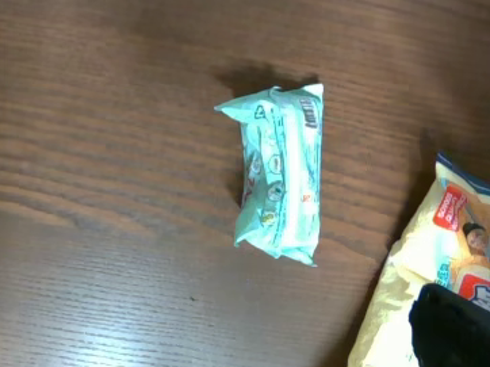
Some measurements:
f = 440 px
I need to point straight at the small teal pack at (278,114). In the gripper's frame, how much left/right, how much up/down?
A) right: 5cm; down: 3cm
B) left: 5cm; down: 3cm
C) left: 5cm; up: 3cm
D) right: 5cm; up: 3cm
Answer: A)
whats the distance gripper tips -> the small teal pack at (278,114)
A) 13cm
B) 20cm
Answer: B)
